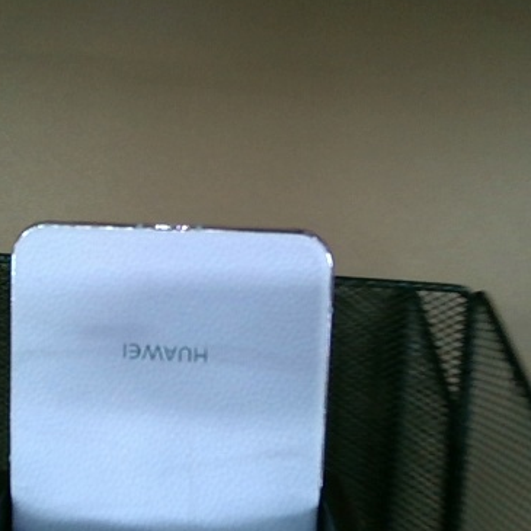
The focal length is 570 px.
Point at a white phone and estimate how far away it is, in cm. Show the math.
Position in the image: (170, 345)
Edges: (12, 396), (323, 412)
Apparent span = √((323 - 12)² + (412 - 396)²) = 311 px
True span ≈ 7.3 cm
Depth = focal length · true span / apparent span = 570 · 7.3 / 311 = 13.4 cm
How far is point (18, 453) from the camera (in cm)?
13.3
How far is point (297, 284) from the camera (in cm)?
12.8
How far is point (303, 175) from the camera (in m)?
0.269
